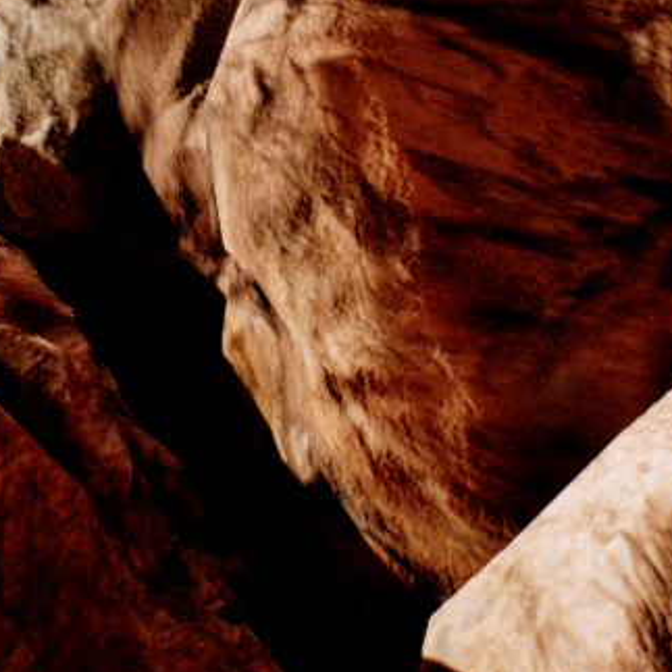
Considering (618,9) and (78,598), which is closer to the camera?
(78,598)

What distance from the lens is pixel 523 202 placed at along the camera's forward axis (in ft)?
17.6

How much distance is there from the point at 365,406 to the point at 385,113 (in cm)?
224

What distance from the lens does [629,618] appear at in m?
3.16

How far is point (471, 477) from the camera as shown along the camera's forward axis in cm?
516

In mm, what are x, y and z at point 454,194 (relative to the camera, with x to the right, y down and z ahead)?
(888, -1103, 5092)

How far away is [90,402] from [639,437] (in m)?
3.69

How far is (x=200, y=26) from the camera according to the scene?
7.71m

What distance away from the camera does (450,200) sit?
508 cm

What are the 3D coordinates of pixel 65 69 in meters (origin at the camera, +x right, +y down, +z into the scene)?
(-3.96, -3.90, 8.97)

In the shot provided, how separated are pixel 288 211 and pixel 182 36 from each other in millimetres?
3972

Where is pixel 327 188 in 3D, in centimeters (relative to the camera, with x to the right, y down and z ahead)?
(-8, -118, 515)

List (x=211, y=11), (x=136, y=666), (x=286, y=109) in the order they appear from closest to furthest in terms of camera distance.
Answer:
1. (x=136, y=666)
2. (x=286, y=109)
3. (x=211, y=11)

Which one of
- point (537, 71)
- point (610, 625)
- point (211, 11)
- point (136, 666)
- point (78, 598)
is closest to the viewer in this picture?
point (610, 625)

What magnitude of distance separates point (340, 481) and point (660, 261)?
3.16 meters

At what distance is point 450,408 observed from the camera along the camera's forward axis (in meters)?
5.11

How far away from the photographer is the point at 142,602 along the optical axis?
459 cm

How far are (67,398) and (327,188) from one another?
2.53 metres

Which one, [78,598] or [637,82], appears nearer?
[78,598]

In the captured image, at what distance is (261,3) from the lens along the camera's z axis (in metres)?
5.56

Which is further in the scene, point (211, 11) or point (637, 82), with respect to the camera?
point (211, 11)

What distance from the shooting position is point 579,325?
5.32 metres

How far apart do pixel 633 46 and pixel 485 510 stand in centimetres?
447
